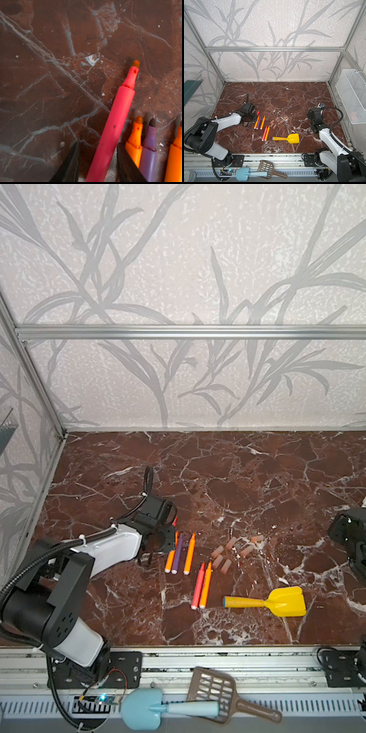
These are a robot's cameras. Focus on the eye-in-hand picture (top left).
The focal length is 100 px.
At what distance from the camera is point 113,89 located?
0.100 metres

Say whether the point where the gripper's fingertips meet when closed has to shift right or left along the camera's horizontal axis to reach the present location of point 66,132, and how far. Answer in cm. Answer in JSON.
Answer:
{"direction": "left", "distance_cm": 2.9}

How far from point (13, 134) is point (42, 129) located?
0.025 meters

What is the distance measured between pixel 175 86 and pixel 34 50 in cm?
14.4

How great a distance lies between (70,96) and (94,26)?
0.218ft

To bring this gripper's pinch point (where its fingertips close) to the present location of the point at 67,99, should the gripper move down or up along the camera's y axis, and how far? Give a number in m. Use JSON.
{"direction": "up", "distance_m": 0.043}

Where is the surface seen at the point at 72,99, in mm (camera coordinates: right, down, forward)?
(-17, 7, 98)

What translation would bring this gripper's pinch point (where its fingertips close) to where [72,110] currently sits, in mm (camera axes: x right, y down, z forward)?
(-24, -34, 4)

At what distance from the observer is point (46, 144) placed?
0.098 meters

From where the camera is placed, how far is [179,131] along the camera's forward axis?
0.316ft

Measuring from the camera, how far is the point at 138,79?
0.101 metres

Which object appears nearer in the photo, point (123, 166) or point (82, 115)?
point (123, 166)

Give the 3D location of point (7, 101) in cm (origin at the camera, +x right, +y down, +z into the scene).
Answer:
(-7.3, 0.9, 9.6)

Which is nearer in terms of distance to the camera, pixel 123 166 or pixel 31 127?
pixel 123 166

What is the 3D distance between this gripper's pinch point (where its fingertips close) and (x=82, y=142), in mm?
16

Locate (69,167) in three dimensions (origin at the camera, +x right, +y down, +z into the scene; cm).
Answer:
(-1.3, 4.6, 6.7)

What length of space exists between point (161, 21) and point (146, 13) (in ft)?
0.057

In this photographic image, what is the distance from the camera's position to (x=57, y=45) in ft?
0.316

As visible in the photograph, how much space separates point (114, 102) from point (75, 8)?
89 mm

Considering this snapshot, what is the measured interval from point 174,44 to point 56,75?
123 mm

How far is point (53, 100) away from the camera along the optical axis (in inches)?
3.83

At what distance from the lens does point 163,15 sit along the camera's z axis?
100mm

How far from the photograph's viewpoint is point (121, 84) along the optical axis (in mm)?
100

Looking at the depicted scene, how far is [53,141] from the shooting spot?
0.098m

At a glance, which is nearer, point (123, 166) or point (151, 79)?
point (123, 166)
